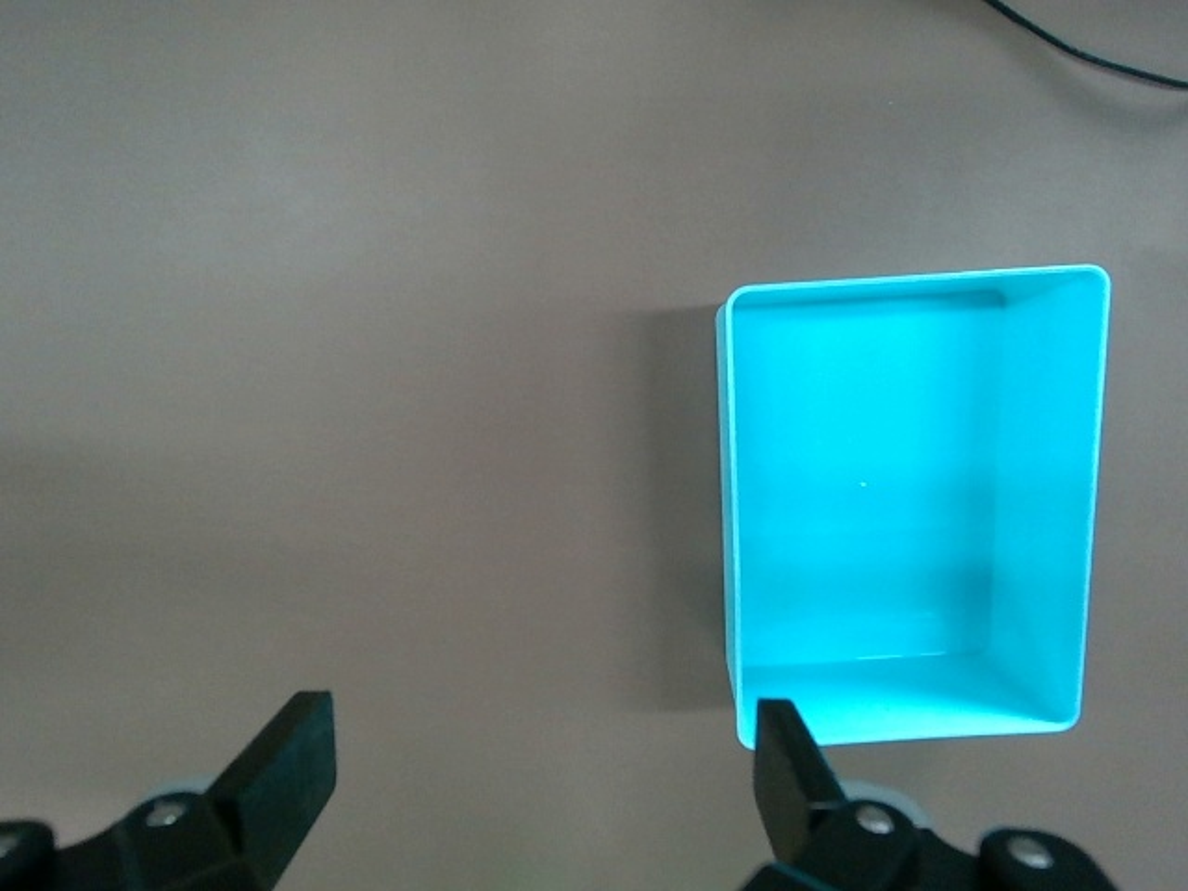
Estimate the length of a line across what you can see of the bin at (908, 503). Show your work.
True span ≈ 25.1 cm
Edge pixels: (725, 512), (1096, 501)
Span in the image = √((1096 - 725)² + (512 - 501)²) = 371 px
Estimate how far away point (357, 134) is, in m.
0.52
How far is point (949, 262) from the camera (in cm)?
54.2
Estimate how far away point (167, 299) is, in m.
0.55
